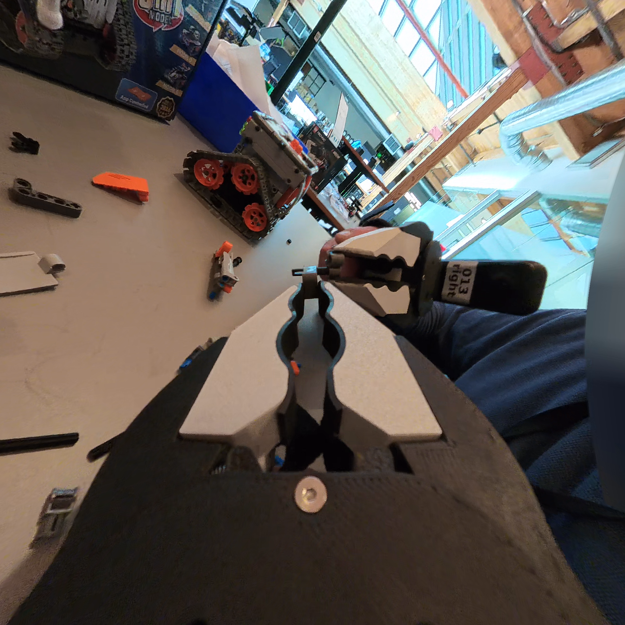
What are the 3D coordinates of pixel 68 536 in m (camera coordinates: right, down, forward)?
(-0.044, 0.040, 0.047)

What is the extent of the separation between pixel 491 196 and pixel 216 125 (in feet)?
15.90

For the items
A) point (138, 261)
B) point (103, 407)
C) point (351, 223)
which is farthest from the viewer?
point (351, 223)

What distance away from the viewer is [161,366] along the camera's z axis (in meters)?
0.17

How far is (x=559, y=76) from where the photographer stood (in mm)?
2809

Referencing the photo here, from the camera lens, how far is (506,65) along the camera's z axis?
3343mm

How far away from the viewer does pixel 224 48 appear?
40.9 centimetres

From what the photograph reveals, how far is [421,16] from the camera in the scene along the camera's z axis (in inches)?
171.04

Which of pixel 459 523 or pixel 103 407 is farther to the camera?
pixel 103 407

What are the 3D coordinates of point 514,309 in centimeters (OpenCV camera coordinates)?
(16.3, -0.3, 21.1)

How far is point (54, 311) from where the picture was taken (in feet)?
0.46

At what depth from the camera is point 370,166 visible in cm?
258.2

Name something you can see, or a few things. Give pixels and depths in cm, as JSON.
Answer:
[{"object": "grey beam", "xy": [44, 199], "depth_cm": 17.0}, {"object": "orange wedge", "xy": [121, 184], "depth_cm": 22.5}, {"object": "toy box", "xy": [101, 50], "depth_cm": 26.5}, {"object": "small subassembly", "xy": [223, 270], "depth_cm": 23.5}, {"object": "blue bin", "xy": [216, 94], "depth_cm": 43.4}, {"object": "grey table", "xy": [118, 338], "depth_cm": 15.6}]

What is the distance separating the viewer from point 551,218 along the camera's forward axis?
3.46m

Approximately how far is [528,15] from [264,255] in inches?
174.94

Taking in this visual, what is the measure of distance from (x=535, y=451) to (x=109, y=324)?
0.35 meters

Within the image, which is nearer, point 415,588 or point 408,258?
point 415,588

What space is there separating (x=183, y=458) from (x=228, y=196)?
1.249ft
